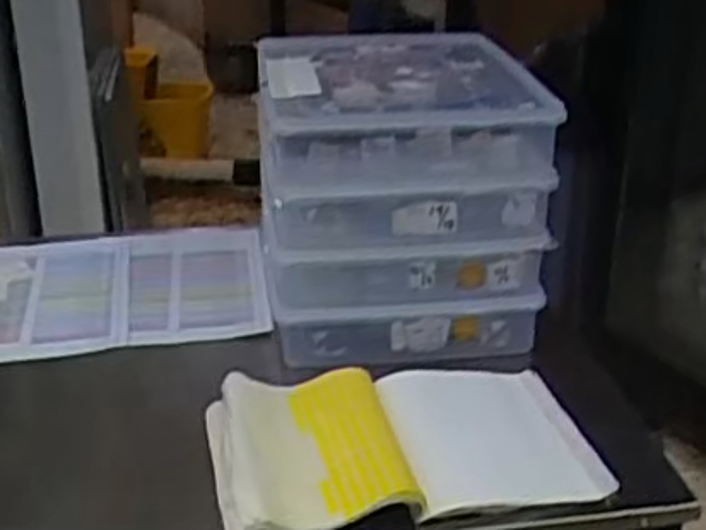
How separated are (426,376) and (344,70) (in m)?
0.405

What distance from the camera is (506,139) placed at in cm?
99.7

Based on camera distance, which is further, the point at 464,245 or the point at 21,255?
the point at 21,255

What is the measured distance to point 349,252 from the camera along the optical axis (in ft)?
3.288

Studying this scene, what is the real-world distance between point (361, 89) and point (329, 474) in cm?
50.5

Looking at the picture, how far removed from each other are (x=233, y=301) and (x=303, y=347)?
192 millimetres

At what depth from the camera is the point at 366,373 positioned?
1014 millimetres

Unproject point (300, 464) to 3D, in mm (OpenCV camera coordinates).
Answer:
(-45, 171, 862)

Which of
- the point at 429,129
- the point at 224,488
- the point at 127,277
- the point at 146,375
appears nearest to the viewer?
the point at 224,488

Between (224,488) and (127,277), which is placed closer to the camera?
(224,488)

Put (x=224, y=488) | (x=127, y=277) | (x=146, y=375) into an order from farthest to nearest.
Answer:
(x=127, y=277) > (x=146, y=375) > (x=224, y=488)

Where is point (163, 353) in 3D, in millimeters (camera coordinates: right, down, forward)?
(-205, 95, 1089)

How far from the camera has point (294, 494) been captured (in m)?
0.818

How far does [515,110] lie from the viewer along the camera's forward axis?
3.286 ft

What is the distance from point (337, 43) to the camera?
4.125 feet

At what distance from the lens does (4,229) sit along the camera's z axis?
6.967 feet

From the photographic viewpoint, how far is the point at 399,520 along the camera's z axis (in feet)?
2.634

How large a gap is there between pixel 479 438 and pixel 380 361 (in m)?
0.131

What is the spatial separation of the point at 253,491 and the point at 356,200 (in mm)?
318

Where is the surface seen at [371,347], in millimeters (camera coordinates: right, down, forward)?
(20, 87, 1056)

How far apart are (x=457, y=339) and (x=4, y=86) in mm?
1075

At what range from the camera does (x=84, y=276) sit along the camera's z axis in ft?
4.170

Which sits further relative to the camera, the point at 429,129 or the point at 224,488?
the point at 429,129
